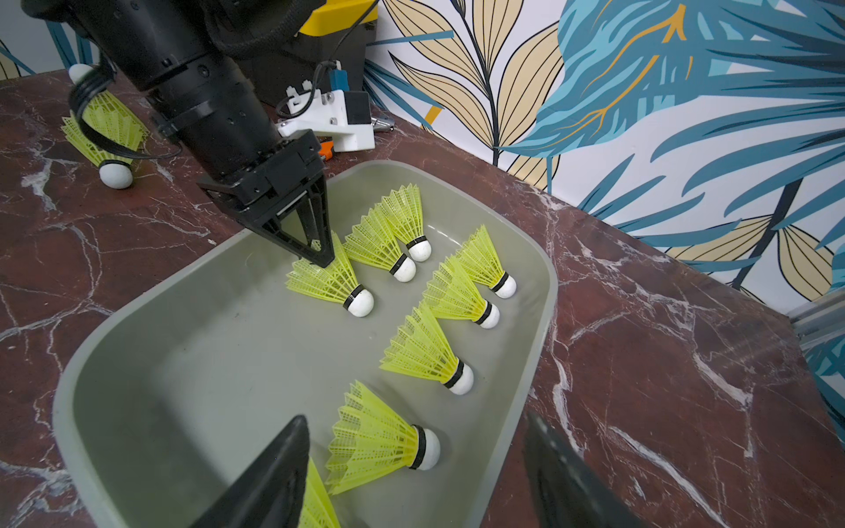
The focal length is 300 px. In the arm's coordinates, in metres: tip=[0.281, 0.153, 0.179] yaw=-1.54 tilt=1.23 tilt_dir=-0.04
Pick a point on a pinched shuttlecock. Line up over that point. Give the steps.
Pinched shuttlecock: pixel (376, 444)
Where the gripper would land: (367, 500)
Error right in the picture ≈ -0.001 m
Error up in the picture ≈ 0.022 m
Picture right, in the arm's axes = (cos(yaw), sin(yaw)) = (cos(-1.54), sin(-1.54)) = (0.031, -1.000)
Picture up, in the arm's axes = (-sin(yaw), cos(yaw)) = (1.000, 0.031)
Move = error right · picture right + error up · picture up = -0.001 · (0.031, -1.000) + 0.022 · (1.000, 0.031) = (0.022, 0.002) m
Target = tip + move = (0.281, 0.153) + (0.022, 0.002) = (0.303, 0.155) m
Distance to move = √(0.022² + 0.002²) = 0.022 m
Lined up before moving (within 0.02 m)? 0.022 ≥ 0.02, so no
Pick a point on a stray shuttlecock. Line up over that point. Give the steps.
Stray shuttlecock: pixel (476, 255)
Where the gripper would land: (367, 500)
Error right in the picture ≈ 0.089 m
Error up in the picture ≈ 0.196 m
Picture right, in the arm's axes = (cos(yaw), sin(yaw)) = (cos(-1.54), sin(-1.54)) = (0.031, -1.000)
Picture up, in the arm's axes = (-sin(yaw), cos(yaw)) = (1.000, 0.031)
Move = error right · picture right + error up · picture up = 0.089 · (0.031, -1.000) + 0.196 · (1.000, 0.031) = (0.199, -0.083) m
Target = tip + move = (0.281, 0.153) + (0.199, -0.083) = (0.480, 0.070) m
Distance to move = √(0.199² + (-0.083)²) = 0.216 m
Lined up before moving (within 0.02 m)? 0.216 ≥ 0.02, so no
